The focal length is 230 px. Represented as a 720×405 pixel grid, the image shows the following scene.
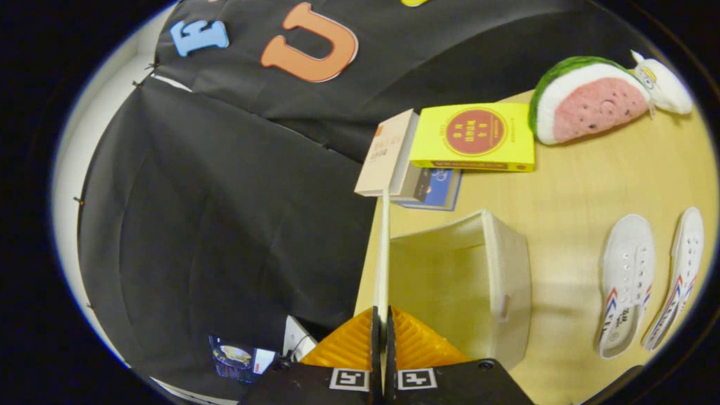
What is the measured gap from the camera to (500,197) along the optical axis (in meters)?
0.378

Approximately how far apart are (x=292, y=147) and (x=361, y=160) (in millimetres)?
323

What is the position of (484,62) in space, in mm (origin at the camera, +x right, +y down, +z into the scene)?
(298, -423, 399)

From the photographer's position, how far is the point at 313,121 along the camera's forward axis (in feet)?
2.770

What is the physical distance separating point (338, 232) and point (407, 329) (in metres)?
0.927

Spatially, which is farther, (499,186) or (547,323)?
(499,186)

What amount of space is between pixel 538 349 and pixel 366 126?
35.14 inches

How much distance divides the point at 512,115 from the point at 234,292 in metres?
1.178

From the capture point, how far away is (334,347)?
0.291 feet

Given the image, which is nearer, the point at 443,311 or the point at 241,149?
the point at 443,311

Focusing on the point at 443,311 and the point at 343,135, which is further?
the point at 343,135

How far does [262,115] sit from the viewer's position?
0.844 metres

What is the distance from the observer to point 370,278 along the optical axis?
1.986 ft

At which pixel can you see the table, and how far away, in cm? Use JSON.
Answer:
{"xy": [577, 179], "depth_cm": 24.7}

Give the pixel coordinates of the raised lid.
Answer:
[382,255]

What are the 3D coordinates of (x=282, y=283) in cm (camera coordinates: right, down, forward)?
(-36.0, 41.1, 91.2)

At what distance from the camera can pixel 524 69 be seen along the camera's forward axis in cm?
35.3

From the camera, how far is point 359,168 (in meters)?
1.055

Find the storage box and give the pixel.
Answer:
(487,283)

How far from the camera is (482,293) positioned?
31.3cm
